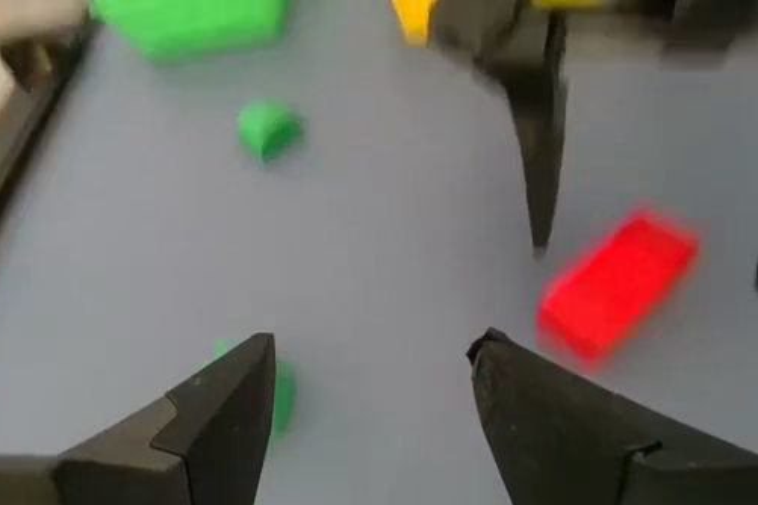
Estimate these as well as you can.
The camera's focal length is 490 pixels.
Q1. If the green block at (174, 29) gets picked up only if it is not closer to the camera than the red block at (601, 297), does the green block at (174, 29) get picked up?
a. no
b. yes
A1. b

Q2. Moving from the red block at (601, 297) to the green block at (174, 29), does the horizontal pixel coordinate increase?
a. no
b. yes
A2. a

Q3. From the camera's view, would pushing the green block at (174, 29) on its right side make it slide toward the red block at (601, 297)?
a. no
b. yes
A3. a

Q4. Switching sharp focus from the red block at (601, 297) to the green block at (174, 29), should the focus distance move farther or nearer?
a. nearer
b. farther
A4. b

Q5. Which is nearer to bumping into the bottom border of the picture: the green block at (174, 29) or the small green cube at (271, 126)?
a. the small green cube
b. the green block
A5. a

